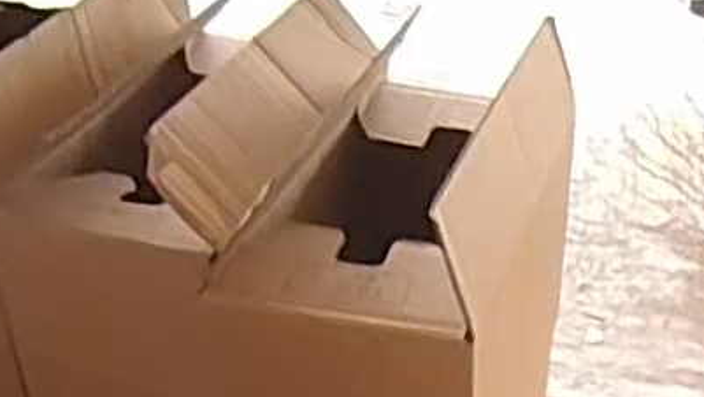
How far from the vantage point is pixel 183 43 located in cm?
73.9

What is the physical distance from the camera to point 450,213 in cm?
48.8

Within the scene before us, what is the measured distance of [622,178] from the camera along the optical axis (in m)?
2.886

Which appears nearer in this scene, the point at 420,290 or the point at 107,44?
the point at 420,290

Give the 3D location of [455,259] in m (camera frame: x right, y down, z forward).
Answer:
(0.044, 0.026, 0.483)

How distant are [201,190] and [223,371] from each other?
90mm

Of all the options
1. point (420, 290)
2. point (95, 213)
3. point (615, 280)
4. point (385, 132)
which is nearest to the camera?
point (420, 290)

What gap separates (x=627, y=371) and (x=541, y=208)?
1748 millimetres

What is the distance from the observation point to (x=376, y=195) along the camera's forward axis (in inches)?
25.58

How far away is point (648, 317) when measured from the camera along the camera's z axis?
2.413 m

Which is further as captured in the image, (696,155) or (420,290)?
(696,155)

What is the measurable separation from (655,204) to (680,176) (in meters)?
0.098

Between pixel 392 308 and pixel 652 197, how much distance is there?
7.340ft

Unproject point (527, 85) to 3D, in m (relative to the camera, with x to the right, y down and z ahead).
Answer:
(0.093, -0.060, 0.594)

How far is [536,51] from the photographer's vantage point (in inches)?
24.17

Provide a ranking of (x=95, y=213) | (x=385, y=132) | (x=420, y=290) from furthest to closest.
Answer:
(x=385, y=132) → (x=95, y=213) → (x=420, y=290)

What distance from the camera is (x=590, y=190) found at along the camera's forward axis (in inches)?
113.37

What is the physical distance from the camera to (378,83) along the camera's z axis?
0.704m

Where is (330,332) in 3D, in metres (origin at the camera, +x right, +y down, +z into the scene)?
(-0.010, 0.063, 0.540)

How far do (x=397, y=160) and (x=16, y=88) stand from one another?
0.672 ft

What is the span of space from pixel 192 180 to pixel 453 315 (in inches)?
6.04

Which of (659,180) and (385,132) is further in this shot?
(659,180)

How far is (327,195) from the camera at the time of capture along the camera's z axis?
0.650 m
